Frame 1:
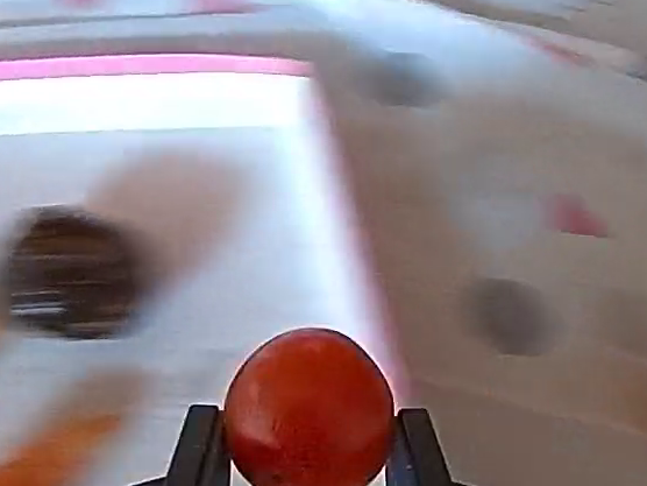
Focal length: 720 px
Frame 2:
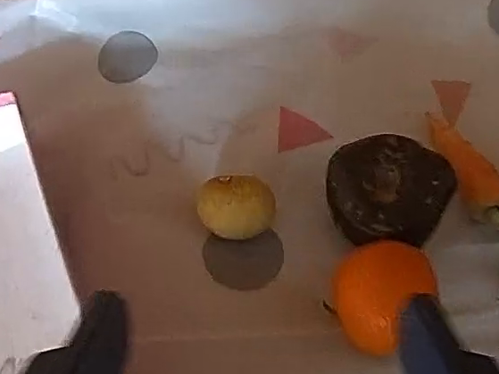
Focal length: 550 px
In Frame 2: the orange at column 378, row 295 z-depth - 16.6 cm
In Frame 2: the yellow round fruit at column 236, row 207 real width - 3.0 cm
